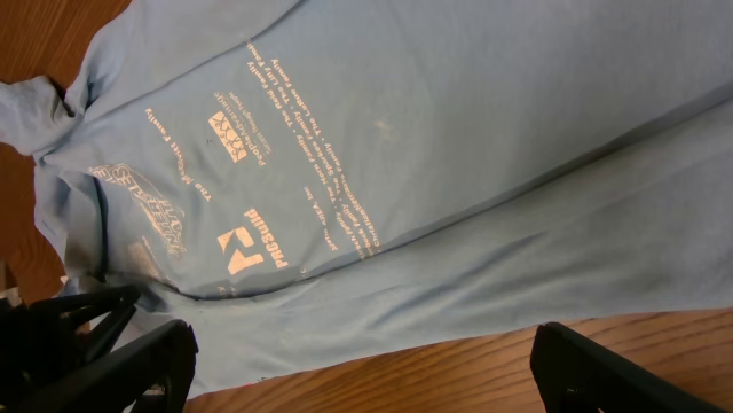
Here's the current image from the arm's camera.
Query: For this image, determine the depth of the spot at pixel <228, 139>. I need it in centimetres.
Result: Roughly 29.4cm from the viewpoint.
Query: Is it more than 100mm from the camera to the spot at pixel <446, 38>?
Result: Yes
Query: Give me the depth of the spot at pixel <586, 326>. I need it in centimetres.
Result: About 23.7cm.
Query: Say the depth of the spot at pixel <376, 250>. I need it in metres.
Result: I'd estimate 0.277m.
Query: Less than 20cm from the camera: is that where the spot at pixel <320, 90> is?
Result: No
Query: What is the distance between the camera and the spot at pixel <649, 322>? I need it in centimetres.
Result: 22.2cm from the camera.
